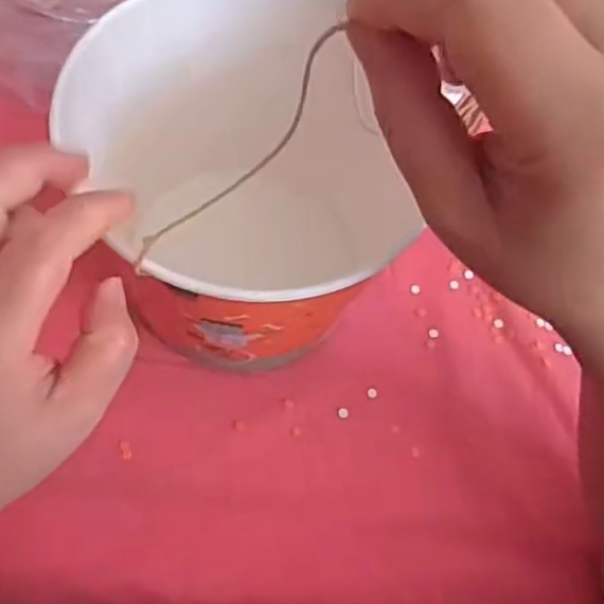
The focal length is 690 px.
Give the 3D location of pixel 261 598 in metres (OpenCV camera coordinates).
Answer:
(-0.021, 0.147, 0.335)

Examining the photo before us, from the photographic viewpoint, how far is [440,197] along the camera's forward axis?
17.9 cm

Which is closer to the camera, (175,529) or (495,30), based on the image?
(495,30)

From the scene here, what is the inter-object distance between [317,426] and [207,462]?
62 millimetres

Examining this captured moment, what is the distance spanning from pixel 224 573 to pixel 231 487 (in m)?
0.04

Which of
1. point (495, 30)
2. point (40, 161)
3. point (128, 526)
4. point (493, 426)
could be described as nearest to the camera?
point (495, 30)

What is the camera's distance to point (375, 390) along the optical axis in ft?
1.25

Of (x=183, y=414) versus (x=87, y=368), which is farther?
(x=183, y=414)

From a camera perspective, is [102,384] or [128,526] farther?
[128,526]

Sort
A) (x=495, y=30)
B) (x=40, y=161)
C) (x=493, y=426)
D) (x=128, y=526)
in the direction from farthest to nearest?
1. (x=493, y=426)
2. (x=128, y=526)
3. (x=40, y=161)
4. (x=495, y=30)

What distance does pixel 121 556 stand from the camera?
0.33 m

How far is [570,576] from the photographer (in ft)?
1.14

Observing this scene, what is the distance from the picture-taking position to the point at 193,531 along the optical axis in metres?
0.34

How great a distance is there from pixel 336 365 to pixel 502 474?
104mm

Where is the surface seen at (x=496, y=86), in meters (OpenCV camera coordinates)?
(0.039, -0.043, 0.143)

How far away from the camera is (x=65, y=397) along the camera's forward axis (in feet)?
0.75

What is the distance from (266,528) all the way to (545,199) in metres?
0.25

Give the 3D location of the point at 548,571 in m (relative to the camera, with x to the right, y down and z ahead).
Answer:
(0.121, 0.135, 0.348)

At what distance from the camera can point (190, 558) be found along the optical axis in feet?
1.11

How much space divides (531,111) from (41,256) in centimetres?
14.6

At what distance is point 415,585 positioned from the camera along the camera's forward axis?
0.34 meters

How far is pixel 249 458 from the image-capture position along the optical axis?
361 mm

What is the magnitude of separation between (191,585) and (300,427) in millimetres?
97
